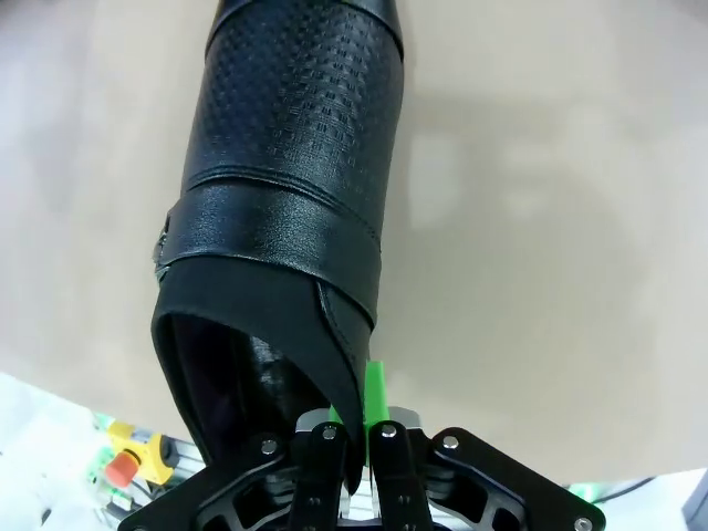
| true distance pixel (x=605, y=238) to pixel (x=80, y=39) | 339mm. |
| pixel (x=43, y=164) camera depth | 217mm. |
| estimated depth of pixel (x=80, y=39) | 184mm. |
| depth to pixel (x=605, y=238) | 181mm. |
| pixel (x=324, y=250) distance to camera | 102mm. |
